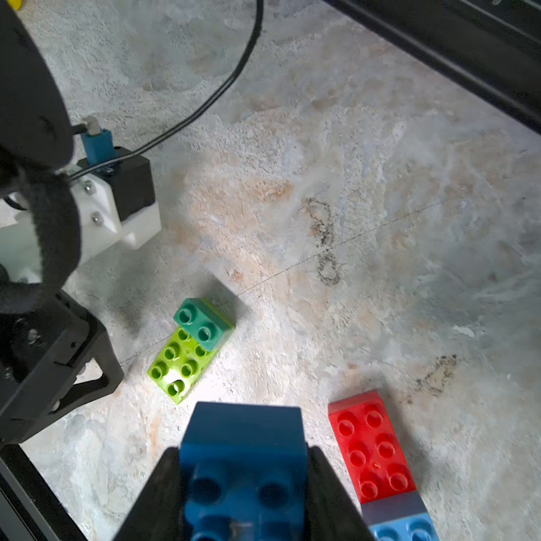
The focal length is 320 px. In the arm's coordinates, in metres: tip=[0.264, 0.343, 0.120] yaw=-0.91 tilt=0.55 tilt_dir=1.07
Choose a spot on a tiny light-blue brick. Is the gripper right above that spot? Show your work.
Tiny light-blue brick: at (404, 536)
Where the gripper would land: (237, 465)
Offset right in the picture: about 0.066 m
Offset up in the picture: about -0.064 m
Picture right, in the arm's axes = (cos(yaw), sin(yaw)) = (cos(-0.91), sin(-0.91)) = (0.614, -0.790)
Picture up, in the arm's axes = (-sin(yaw), cos(yaw)) = (0.790, 0.614)
Move = offset right * picture right + offset up * picture up = 0.066 * (0.614, -0.790) + (-0.064) * (0.790, 0.614) = (-0.010, -0.091) m
New position = tip + move = (0.264, 0.343) + (-0.010, -0.091) = (0.254, 0.252) m
Length of the move = sqrt((-0.010)^2 + (-0.091)^2) = 0.092 m
Lined up (within 0.02 m)? 0.092 >= 0.02, so no
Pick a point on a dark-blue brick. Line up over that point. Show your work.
Dark-blue brick: at (243, 440)
Where the gripper would land: (237, 465)
Offset right in the picture: about 0.004 m
Offset up in the picture: about 0.011 m
Picture right, in the arm's axes = (cos(yaw), sin(yaw)) = (cos(-0.91), sin(-0.91)) = (0.614, -0.790)
Picture up, in the arm's axes = (-sin(yaw), cos(yaw)) = (0.790, 0.614)
Move = offset right * picture right + offset up * picture up = 0.004 * (0.614, -0.790) + 0.011 * (0.790, 0.614) = (0.011, 0.004) m
New position = tip + move = (0.264, 0.343) + (0.011, 0.004) = (0.275, 0.347) m
Length of the move = sqrt(0.011^2 + 0.004^2) = 0.012 m
Lined up to begin with (within 0.02 m)? 0.012 < 0.02, so yes
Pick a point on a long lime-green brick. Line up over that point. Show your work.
Long lime-green brick: at (179, 362)
Where the gripper would land: (237, 465)
Offset right in the picture: about -0.067 m
Offset up in the picture: about 0.004 m
Picture right, in the arm's axes = (cos(yaw), sin(yaw)) = (cos(-0.91), sin(-0.91)) = (0.614, -0.790)
Picture up, in the arm's axes = (-sin(yaw), cos(yaw)) = (0.790, 0.614)
Move = offset right * picture right + offset up * picture up = -0.067 * (0.614, -0.790) + 0.004 * (0.790, 0.614) = (-0.038, 0.055) m
New position = tip + move = (0.264, 0.343) + (-0.038, 0.055) = (0.226, 0.398) m
Length of the move = sqrt((-0.038)^2 + 0.055^2) = 0.067 m
Lined up to begin with (within 0.02 m)? 0.067 >= 0.02, so no
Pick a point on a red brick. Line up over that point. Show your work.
Red brick: at (372, 452)
Where the gripper would land: (237, 465)
Offset right in the picture: about 0.054 m
Offset up in the picture: about -0.035 m (measured in the arm's xy plane; from this camera angle, the point appears above the landing spot)
Picture right, in the arm's axes = (cos(yaw), sin(yaw)) = (cos(-0.91), sin(-0.91)) = (0.614, -0.790)
Picture up, in the arm's axes = (-sin(yaw), cos(yaw)) = (0.790, 0.614)
Move = offset right * picture right + offset up * picture up = 0.054 * (0.614, -0.790) + (-0.035) * (0.790, 0.614) = (0.006, -0.064) m
New position = tip + move = (0.264, 0.343) + (0.006, -0.064) = (0.270, 0.279) m
Length of the move = sqrt(0.006^2 + (-0.064)^2) = 0.064 m
Lined up to begin with (within 0.02 m)? 0.064 >= 0.02, so no
